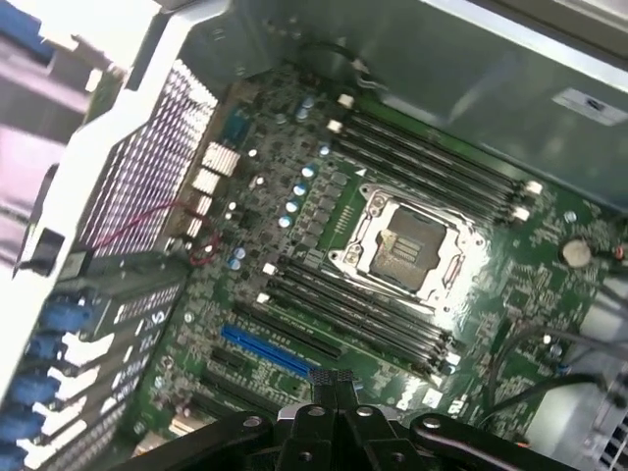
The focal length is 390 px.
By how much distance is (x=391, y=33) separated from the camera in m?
0.187

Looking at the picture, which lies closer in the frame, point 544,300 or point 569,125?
point 569,125

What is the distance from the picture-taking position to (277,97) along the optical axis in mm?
297

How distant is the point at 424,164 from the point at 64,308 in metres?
0.246

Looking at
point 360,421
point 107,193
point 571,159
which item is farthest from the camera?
point 571,159

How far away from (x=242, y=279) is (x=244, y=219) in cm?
4.8

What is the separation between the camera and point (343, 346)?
0.299 m

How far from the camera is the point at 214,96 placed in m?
0.251

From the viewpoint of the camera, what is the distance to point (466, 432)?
0.097 m

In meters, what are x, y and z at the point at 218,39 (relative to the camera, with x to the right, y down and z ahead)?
(-0.047, -0.099, 0.189)

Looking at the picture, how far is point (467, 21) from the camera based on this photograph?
5.77 inches

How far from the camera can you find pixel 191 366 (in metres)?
0.307

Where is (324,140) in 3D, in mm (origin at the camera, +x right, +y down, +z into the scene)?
(8, -71, 279)

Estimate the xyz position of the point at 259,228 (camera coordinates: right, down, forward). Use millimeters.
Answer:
(-42, -9, 300)

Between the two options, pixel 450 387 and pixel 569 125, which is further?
pixel 450 387

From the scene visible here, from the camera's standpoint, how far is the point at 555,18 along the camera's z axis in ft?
0.466

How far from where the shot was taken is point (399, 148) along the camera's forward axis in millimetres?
290

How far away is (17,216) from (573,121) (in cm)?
38.6

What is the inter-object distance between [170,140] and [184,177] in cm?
4.3

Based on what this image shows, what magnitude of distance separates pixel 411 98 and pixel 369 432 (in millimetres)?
224

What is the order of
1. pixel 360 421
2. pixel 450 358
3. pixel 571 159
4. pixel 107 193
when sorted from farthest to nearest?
pixel 450 358, pixel 571 159, pixel 107 193, pixel 360 421

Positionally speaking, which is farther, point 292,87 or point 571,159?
point 292,87

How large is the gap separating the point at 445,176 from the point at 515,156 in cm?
4.9
